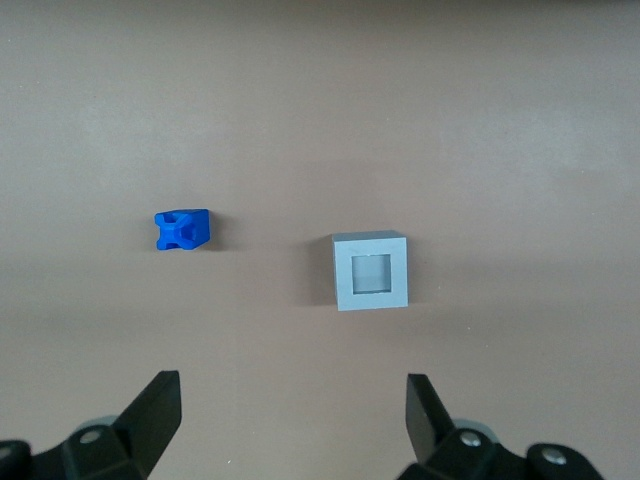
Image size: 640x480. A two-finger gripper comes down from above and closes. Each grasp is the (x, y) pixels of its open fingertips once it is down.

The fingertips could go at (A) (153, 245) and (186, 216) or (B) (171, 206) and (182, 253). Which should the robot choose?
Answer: B

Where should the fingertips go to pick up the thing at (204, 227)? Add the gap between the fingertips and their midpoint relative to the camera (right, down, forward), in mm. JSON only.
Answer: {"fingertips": [[179, 202], [180, 257]], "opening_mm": 70, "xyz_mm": [-183, -13, 486]}

